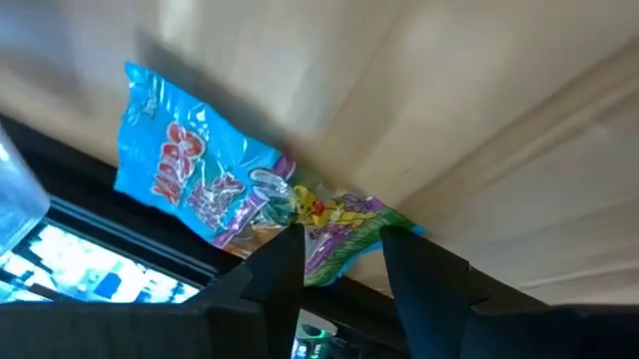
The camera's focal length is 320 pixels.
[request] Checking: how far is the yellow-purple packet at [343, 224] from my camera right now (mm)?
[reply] 108 millimetres
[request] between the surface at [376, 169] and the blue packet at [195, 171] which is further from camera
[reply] the blue packet at [195, 171]
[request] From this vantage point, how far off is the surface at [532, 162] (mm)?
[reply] 63 millimetres
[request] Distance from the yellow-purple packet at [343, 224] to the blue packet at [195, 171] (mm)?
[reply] 51 millimetres
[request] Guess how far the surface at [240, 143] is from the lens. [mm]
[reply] 85 millimetres
